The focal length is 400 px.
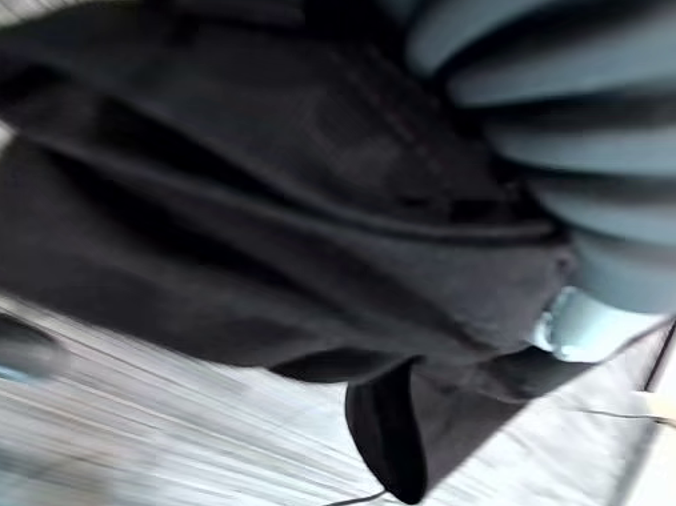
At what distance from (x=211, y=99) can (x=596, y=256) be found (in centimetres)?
7.2

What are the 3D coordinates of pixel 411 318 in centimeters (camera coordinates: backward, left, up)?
(-7.7, -1.4, -1.3)

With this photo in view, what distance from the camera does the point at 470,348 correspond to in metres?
0.084

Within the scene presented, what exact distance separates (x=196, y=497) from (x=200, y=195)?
84.3cm

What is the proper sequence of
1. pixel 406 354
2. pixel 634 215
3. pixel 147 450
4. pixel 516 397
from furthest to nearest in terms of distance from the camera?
pixel 147 450 → pixel 516 397 → pixel 406 354 → pixel 634 215

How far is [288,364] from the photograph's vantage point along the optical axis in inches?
3.77

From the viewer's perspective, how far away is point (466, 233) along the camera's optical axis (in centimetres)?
6.6

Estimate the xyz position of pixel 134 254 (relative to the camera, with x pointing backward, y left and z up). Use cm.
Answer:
(-7.1, 3.3, 0.0)

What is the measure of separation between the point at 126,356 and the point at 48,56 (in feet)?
2.225

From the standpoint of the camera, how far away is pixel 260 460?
784 millimetres

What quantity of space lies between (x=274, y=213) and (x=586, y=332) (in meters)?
0.076

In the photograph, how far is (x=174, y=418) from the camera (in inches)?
27.70

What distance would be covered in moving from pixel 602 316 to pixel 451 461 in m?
0.155

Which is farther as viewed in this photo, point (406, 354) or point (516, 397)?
point (516, 397)

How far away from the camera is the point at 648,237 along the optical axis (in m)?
0.064

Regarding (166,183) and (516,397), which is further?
(516,397)

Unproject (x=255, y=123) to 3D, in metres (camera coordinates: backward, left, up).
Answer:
(-0.062, 0.012, 0.019)

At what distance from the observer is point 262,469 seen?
2.586 feet

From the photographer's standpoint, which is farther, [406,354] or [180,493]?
[180,493]

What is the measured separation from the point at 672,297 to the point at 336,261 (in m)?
0.068

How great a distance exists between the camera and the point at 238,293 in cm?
7.4

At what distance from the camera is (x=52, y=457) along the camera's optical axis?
2.093 feet

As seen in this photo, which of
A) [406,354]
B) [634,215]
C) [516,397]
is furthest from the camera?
[516,397]
